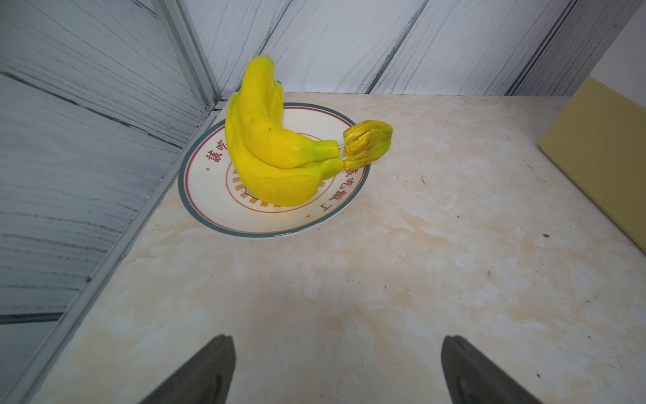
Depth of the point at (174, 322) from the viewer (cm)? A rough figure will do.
Around 17 cm.
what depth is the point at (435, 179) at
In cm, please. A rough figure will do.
Around 25 cm.
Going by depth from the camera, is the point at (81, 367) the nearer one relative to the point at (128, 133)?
Yes.
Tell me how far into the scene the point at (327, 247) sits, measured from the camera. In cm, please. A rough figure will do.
Around 20 cm.
